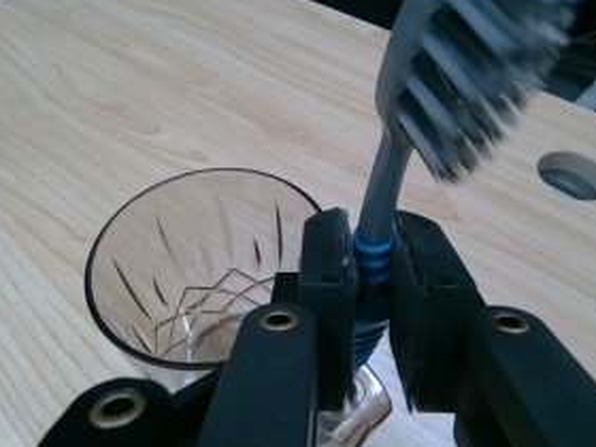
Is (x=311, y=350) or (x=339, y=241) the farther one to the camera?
(x=339, y=241)

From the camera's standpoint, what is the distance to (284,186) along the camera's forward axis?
168mm

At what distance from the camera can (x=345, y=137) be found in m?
0.340

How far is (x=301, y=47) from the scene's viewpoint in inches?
16.62

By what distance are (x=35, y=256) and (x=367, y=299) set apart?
0.245 meters

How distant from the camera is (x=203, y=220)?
0.181 m

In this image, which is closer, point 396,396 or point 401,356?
point 401,356

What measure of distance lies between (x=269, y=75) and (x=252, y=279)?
9.24 inches

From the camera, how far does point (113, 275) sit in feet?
0.515

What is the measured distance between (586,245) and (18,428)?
0.317m

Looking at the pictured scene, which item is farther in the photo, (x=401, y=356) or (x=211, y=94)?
(x=211, y=94)

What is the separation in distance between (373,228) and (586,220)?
256mm

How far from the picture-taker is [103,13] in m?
0.467

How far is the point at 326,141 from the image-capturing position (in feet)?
1.105

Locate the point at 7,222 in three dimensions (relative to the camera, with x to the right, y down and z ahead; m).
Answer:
(-0.177, 0.000, 0.294)

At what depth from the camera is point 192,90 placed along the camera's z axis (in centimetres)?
38.1

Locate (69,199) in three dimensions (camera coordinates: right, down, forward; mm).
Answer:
(-146, -15, 306)
